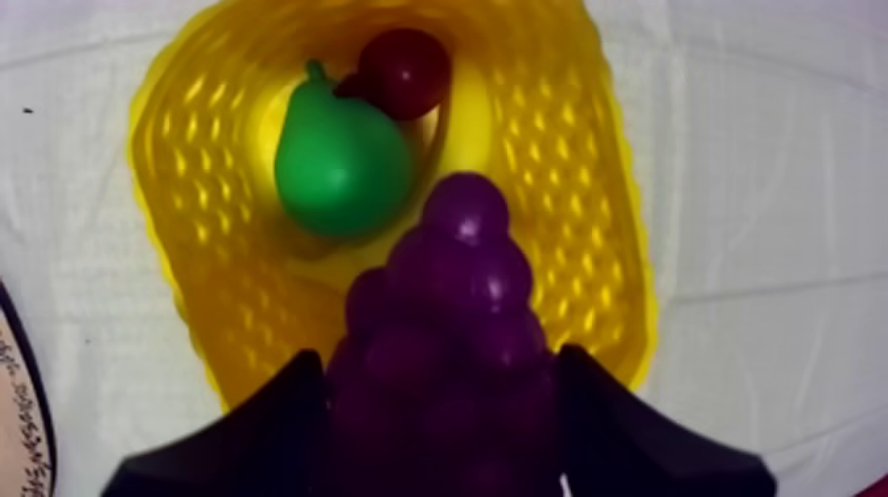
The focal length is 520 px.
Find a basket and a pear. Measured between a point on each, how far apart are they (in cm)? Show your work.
Basket: at (603, 198), depth ≈ 21.9 cm
Pear: at (338, 165), depth ≈ 21.0 cm
Difference in the image plane ≈ 11.4 cm
Depth difference = 21.9 − 21.0 = 0.9 cm
Total distance = √(difference in the image plane² + depth difference²) = √(11.4² + 0.9²) = 11.4 cm
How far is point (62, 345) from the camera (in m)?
0.255
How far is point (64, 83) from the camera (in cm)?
22.8
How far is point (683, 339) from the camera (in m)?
0.332
